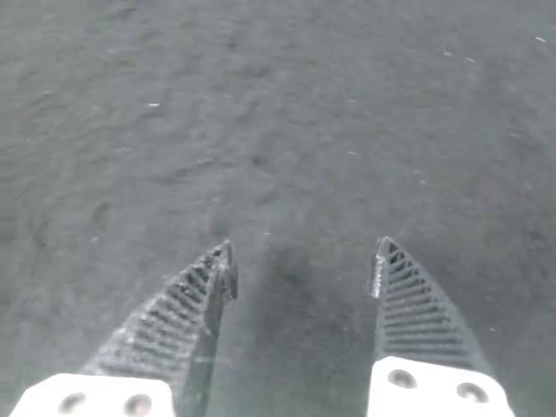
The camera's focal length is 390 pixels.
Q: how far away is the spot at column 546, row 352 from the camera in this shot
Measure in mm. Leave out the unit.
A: 152
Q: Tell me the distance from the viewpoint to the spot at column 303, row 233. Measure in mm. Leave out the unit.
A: 156
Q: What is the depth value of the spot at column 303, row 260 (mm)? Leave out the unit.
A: 154
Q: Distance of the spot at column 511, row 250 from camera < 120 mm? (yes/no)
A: No.
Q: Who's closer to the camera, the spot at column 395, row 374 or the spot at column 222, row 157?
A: spot at column 395, row 374
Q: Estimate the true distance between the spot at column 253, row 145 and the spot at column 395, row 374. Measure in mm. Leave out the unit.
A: 109
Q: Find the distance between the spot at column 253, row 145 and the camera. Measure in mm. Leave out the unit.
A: 164
